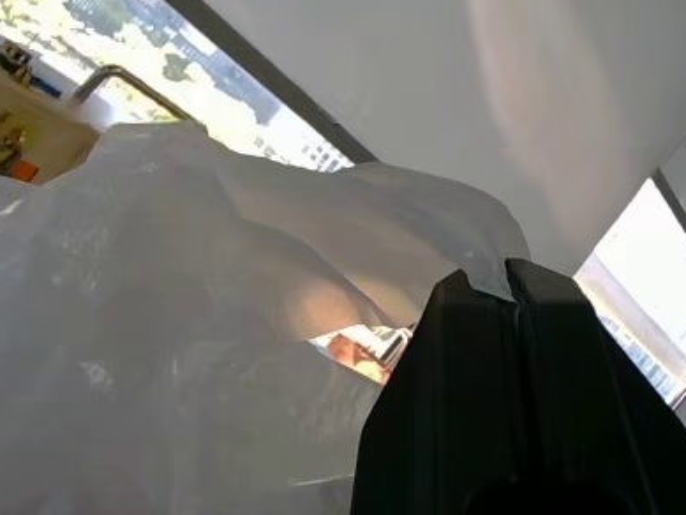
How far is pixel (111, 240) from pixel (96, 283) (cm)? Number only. 0.7
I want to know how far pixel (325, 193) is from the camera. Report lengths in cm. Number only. 11.7
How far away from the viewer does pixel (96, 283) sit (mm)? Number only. 114
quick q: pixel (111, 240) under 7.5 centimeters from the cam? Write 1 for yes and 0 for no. 0
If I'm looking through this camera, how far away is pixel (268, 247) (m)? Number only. 0.118
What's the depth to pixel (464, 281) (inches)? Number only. 3.5
